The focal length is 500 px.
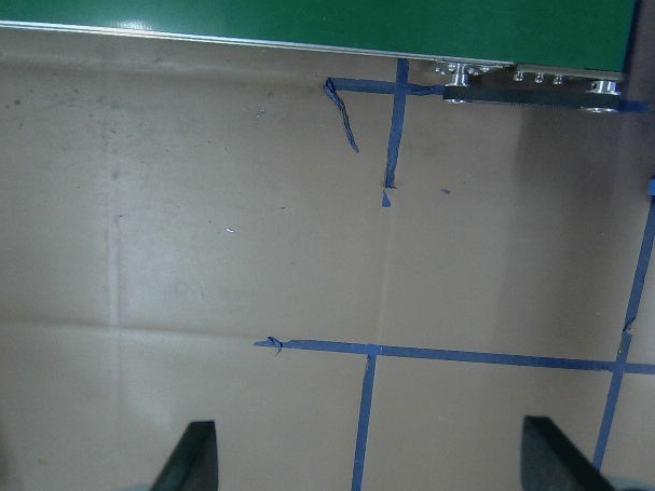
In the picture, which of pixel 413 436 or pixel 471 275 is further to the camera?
pixel 413 436

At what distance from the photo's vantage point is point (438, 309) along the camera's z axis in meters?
0.473

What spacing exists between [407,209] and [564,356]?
21.2 centimetres

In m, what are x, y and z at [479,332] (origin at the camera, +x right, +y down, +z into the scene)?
(0.145, 0.083, 0.477)

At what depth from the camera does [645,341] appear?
478mm

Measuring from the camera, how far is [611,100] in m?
0.360

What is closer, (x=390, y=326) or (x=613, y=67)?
(x=613, y=67)

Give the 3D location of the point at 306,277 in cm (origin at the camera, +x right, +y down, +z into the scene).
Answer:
(-1.9, 3.0, 46.7)

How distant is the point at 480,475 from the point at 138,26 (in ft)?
1.669

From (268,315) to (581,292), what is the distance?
0.966 feet

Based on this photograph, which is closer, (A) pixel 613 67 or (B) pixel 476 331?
(A) pixel 613 67

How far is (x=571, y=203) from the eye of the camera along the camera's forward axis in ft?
1.476

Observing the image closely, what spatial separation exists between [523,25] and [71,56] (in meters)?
0.363

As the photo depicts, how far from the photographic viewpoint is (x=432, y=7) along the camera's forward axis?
35.0cm

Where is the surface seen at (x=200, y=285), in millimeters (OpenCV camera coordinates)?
(-119, 37, 470)

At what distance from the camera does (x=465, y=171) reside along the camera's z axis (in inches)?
17.51

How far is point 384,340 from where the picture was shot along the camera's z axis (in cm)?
48.0

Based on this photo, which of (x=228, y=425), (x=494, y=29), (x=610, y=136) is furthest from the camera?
(x=228, y=425)

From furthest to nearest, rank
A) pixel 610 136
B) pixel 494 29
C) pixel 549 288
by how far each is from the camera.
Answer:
pixel 549 288
pixel 610 136
pixel 494 29

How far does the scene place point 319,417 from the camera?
1.633ft

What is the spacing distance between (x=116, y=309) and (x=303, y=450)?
23.2cm

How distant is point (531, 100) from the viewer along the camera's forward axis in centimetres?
37.2

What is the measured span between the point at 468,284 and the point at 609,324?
14.1 centimetres
